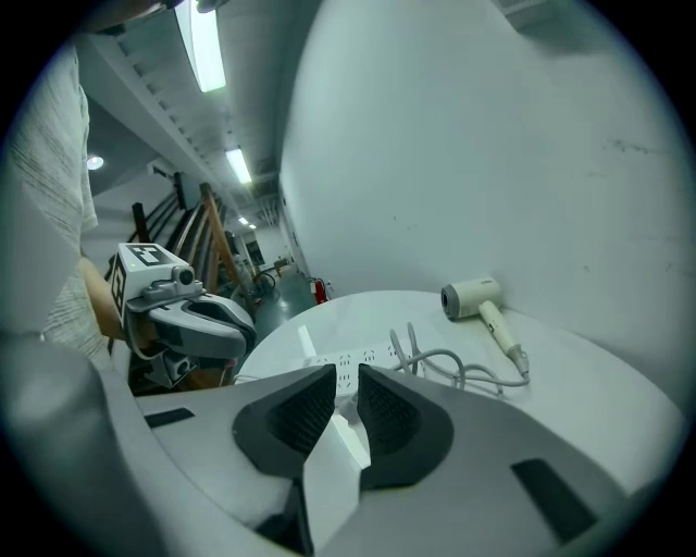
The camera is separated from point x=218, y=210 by 2.38 m.
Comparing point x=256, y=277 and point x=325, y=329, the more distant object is point x=256, y=277.
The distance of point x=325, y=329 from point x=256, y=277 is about 3.38 m.
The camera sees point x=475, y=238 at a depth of 0.30 m.
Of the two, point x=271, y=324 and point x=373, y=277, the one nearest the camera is point x=373, y=277.
